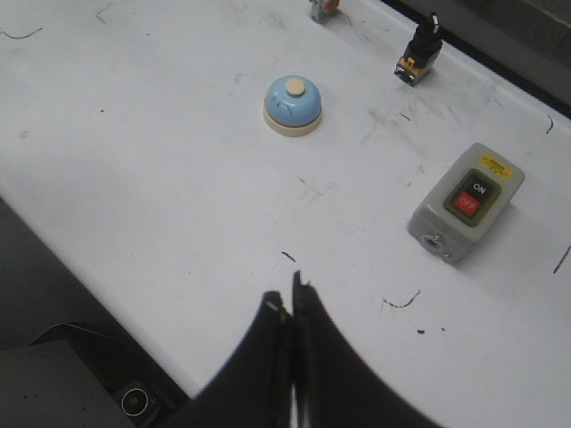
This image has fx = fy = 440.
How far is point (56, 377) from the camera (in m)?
0.761
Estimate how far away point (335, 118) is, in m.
0.475
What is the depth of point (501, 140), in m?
0.478
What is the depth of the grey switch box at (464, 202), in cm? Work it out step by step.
Real size ~ 10.7 cm
Edge pixels: (428, 249), (501, 156)
Apparent size = sqrt((501 - 428)**2 + (249 - 156)**2) = 118 px
Distance from the camera = focal length * real size / apparent size = 440 * 10.7 / 118 = 39.9 cm
